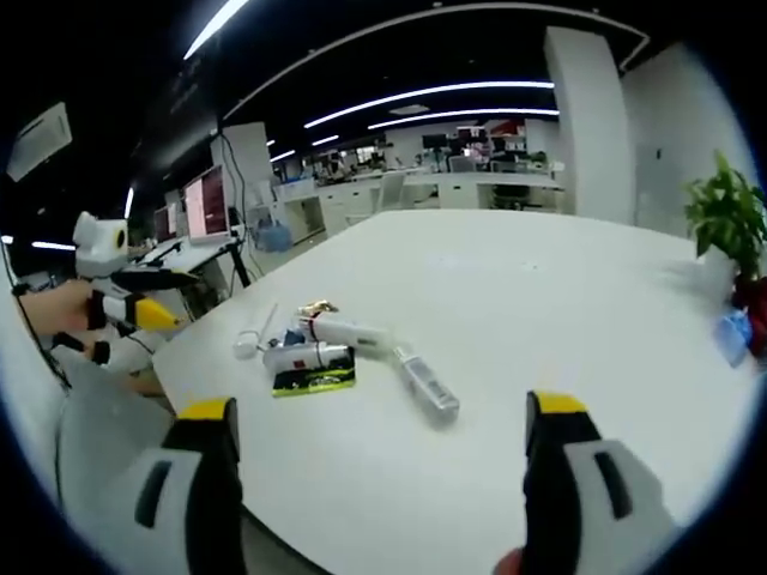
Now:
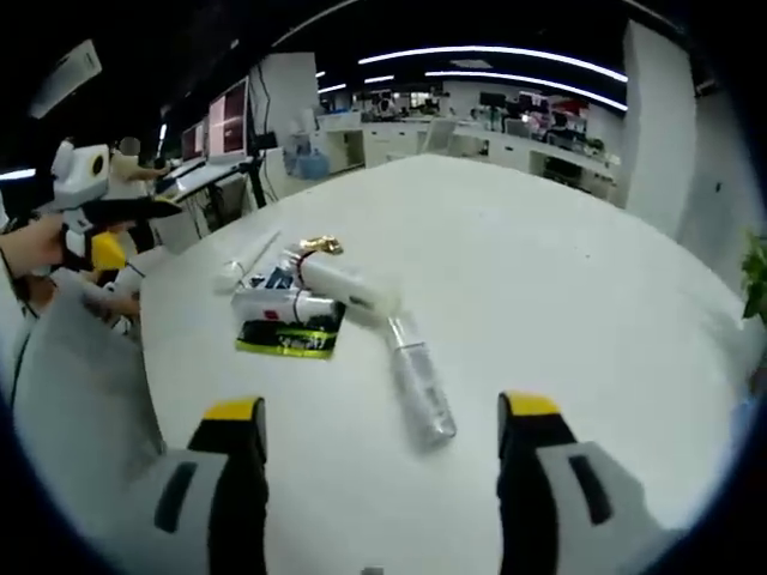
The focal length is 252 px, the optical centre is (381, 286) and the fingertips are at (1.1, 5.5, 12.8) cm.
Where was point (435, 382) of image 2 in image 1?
[436, 378]
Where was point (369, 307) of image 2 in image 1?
[374, 344]
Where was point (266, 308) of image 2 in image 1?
[295, 359]
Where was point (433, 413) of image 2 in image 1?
[436, 397]
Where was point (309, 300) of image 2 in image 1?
[327, 348]
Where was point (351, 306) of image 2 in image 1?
[360, 346]
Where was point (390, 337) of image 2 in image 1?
[395, 361]
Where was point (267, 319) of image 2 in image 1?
[295, 368]
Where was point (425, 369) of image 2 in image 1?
[425, 372]
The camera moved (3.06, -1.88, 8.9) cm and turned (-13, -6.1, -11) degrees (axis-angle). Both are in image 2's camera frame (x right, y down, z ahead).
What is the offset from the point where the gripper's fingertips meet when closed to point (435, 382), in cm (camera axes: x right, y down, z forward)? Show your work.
Match in image 1: (436, 378)
Lens distortion: small
With the camera's turn undone = (436, 378) rotated by (13, 6.1, 11) degrees = (448, 330)
Parallax in y = 330 - 382 = -52 px
Pixels from centre = 330 - 286 = 44 px
Depth = (focal length · move down - pixels from centre · move ahead) / parallax = (252 · (-1.88) - 44 · 8.9) / (-52) = (-473.76 - 391.6) / (-52) = -865.36 / (-52) = 16.6 cm
Right of the camera ≈ 3.9 cm
Down from the camera ≈ 6.9 cm
Offset = (right, down, depth) - fingertips = (3.9, 6.9, 16.6) - (1.1, 5.5, 12.8) = (2.8, 1.4, 3.8) cm
Between the fingers? no
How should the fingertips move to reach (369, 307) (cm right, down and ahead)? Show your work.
Match in image 1: (374, 344)
Lens distortion: small
With the camera's turn undone = (374, 344) rotated by (13, 6.1, 11) degrees = (395, 286)
Parallax in x = 395 - 369 = 26 px
Pixels from centre = 395 - 381 = 14 px
Depth = (focal length · move right - pixels from centre · move ahead) / parallax = (252 · 3.06 - 14 · 8.9) / 26 = (771.12 - 124.6) / 26 = 646.52 / 26 = 24.9 cm
Right of the camera = (x - centre x) · depth / focal length = (369 - 381) · 24.9 / 252 = -1.2 cm
Down from the camera = (y - centre y) · depth / focal length = (307 - 286) · 24.9 / 252 = 2.1 cm
Offset = (right, down, depth) - fingertips = (-1.2, 2.1, 24.9) - (1.1, 5.5, 12.8) = (-2.3, -3.4, 12.1) cm
Between the fingers? no
